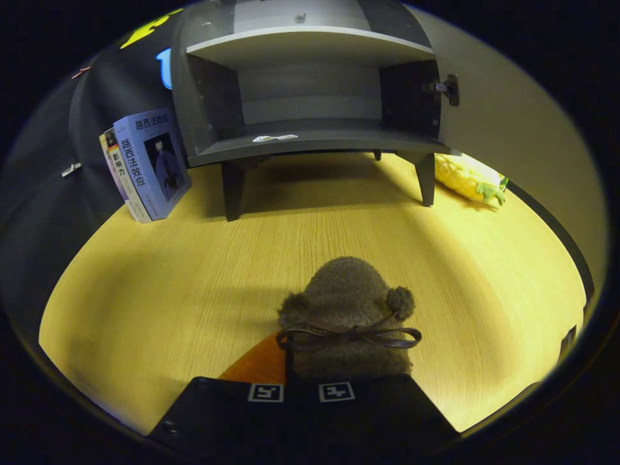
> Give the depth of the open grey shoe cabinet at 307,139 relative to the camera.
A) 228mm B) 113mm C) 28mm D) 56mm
A
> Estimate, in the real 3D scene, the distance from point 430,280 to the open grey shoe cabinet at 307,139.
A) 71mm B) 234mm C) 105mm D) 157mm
B
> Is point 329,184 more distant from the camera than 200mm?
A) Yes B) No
A
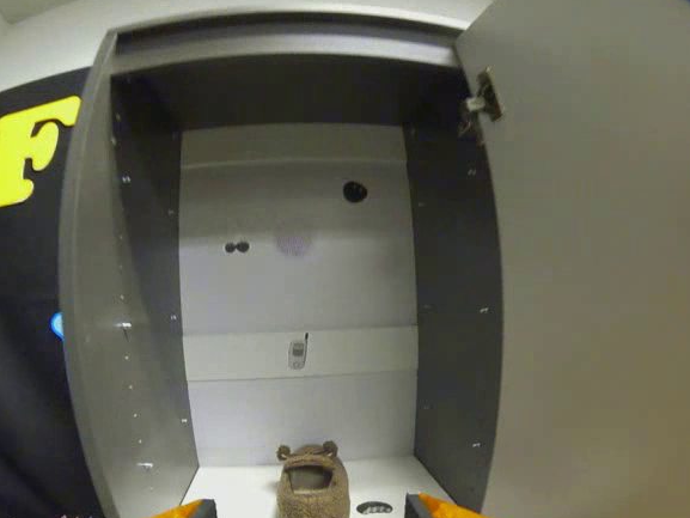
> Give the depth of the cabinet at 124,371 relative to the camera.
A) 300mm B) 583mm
A
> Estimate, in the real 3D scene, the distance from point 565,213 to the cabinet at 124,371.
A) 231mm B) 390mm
B
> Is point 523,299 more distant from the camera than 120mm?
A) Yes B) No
A
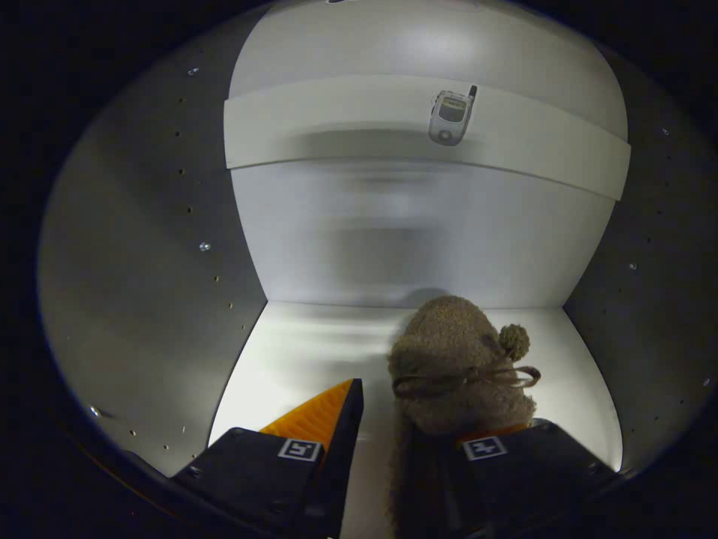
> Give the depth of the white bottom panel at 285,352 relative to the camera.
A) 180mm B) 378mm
A
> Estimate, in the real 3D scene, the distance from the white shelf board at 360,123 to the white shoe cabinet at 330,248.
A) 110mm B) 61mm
A
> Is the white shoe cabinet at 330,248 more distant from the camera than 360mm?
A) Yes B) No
B
